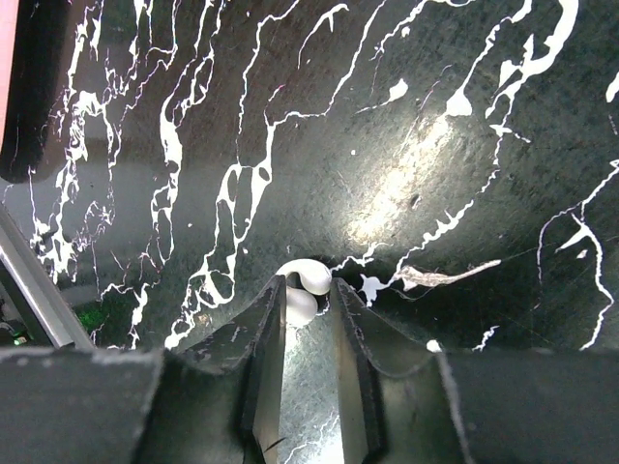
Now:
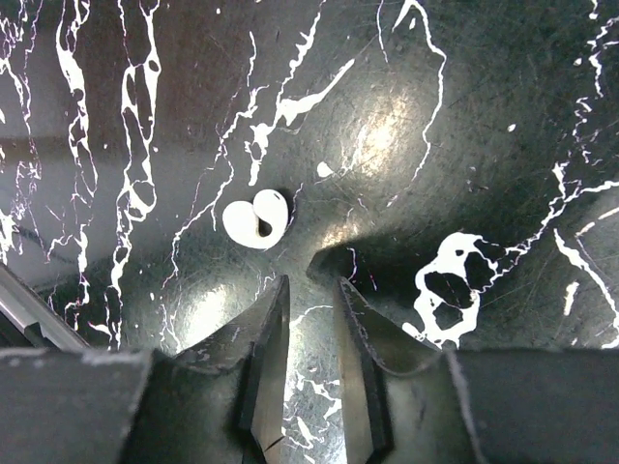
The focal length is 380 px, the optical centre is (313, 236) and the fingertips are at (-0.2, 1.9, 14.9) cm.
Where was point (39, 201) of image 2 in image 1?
[104, 244]
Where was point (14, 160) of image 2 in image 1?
[88, 198]
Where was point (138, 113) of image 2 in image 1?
[235, 210]
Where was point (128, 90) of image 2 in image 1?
[228, 184]
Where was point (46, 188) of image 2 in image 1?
[116, 235]
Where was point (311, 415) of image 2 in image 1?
out of view
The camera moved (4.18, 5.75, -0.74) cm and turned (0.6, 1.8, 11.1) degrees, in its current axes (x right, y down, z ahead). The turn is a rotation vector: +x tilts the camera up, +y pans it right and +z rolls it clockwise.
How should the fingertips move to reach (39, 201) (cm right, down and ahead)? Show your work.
Same point in image 1: (104, 244)
Lens distortion: small
Without the rotation = (104, 244) rotated by (-0.6, -1.8, -11.1) degrees = (94, 290)
Disparity in y = 290 − 201 = 89 px
Pixels from centre = 290 − 236 = 54 px
Depth = (focal length × move down − pixels from centre × move ahead) / disparity = (380 × 5.75 − 54 × (-0.74)) / 89 = (2185 − (-39.96)) / 89 = 2224.96 / 89 = 25.0 cm
Right of the camera ≈ -18.3 cm
Down from the camera ≈ -2.3 cm
Offset = (right, down, depth) − fingertips = (-18.3, -2.3, 25.0) − (-0.2, 1.9, 14.9) = (-18.1, -4.2, 10.1) cm
Would the fingertips close on that exact spot? no
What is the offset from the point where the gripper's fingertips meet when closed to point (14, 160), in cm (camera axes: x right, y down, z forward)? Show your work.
Same point in image 1: (88, 198)
Lens distortion: small
Without the rotation = (88, 198) rotated by (-0.6, -1.8, -11.1) degrees = (69, 247)
Disparity in y = 247 − 160 = 87 px
Pixels from centre = 247 − 236 = 11 px
Depth = (focal length × move down − pixels from centre × move ahead) / disparity = (380 × 5.75 − 11 × (-0.74)) / 87 = (2185 − (-8.14)) / 87 = 2193.14 / 87 = 25.2 cm
Right of the camera ≈ -20.1 cm
Down from the camera ≈ -5.1 cm
Offset = (right, down, depth) − fingertips = (-20.1, -5.1, 25.2) − (-0.2, 1.9, 14.9) = (-19.9, -7.0, 10.3) cm
Would the fingertips close on that exact spot? no
